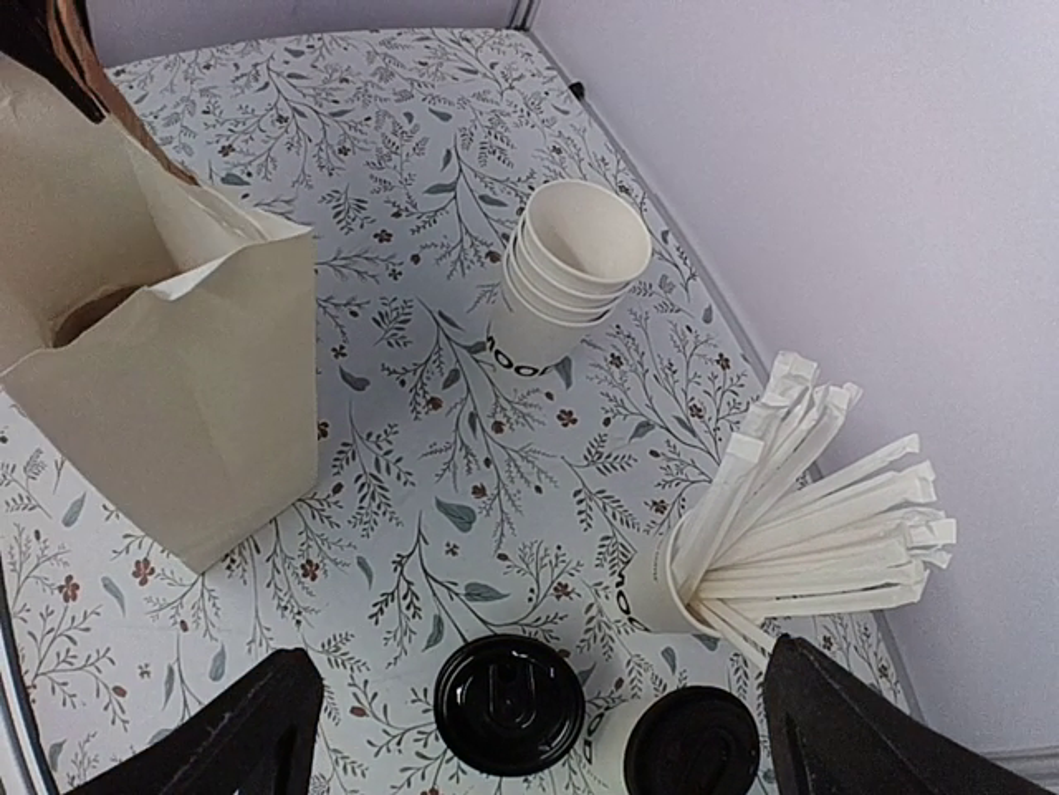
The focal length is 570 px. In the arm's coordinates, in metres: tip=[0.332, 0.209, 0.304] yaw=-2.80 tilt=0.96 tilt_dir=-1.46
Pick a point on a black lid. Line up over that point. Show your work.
Black lid: at (508, 699)
Spot straight below the gripper: (402, 668)
Gap right in the picture ≈ 0.062 m
Gap up in the picture ≈ -0.018 m
Picture right, in the arm's axes = (cos(yaw), sin(yaw)) = (cos(-2.80), sin(-2.80)) = (-0.942, -0.335)
Picture up, in the arm's axes = (-sin(yaw), cos(yaw)) = (0.335, -0.942)
Move = gap right × picture right + gap up × picture up = 0.062 × (-0.942, -0.335) + (-0.018) × (0.335, -0.942) = (-0.064, -0.004) m
Goal = tip + move = (0.332, 0.209) + (-0.064, -0.004) = (0.268, 0.205) m
Length of the move = √((-0.064)² + (-0.004)²) = 0.064 m
Lined up already (within 0.02 m)? 0.064 ≥ 0.02, so no
